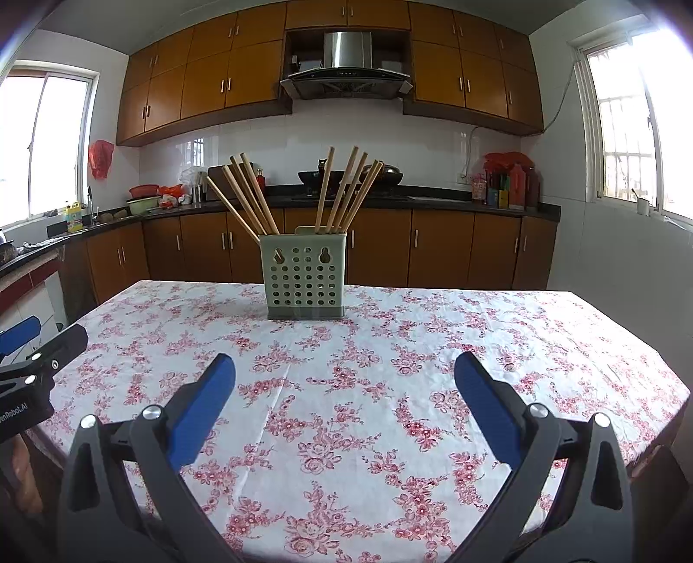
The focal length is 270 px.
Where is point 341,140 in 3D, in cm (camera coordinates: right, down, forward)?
(-2.6, -109.5, 183.7)

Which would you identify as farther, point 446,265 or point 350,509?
point 446,265

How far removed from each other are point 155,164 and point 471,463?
9.389 ft

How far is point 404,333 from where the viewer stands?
39.3 centimetres

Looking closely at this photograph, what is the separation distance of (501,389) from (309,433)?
0.193m

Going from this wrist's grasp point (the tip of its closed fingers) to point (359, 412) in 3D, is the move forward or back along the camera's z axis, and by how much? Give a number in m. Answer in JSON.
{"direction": "forward", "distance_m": 0.115}

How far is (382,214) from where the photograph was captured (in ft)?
4.874

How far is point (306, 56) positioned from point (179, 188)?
5.047 feet

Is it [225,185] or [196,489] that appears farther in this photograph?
[225,185]

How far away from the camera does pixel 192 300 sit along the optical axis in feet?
1.561

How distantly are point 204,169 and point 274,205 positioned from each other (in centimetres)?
102.3

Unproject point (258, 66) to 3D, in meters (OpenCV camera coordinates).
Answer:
(-0.596, -1.494, 1.307)

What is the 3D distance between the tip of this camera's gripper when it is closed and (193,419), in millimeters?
79

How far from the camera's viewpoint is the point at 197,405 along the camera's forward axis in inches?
3.01

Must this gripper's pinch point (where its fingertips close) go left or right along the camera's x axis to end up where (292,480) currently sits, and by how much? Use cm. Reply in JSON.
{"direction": "left", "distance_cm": 4.4}

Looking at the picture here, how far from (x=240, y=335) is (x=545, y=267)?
6.666ft

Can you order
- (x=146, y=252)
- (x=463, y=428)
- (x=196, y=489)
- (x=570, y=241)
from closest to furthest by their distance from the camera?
(x=196, y=489)
(x=463, y=428)
(x=570, y=241)
(x=146, y=252)

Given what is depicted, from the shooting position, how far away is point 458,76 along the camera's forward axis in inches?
51.68

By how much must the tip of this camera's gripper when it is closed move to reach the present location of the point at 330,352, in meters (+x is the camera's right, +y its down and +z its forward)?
(-0.021, 0.056, 0.214)

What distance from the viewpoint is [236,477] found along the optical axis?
0.161 meters

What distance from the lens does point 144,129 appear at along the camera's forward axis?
56.10 inches

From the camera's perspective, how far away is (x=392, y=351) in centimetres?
34.7

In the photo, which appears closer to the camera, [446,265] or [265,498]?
[265,498]

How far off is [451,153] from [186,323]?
2140 mm

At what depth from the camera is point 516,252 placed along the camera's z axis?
5.034ft

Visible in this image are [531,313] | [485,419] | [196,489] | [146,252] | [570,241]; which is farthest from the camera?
[146,252]

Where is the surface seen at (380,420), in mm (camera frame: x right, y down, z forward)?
(35, 134, 234)
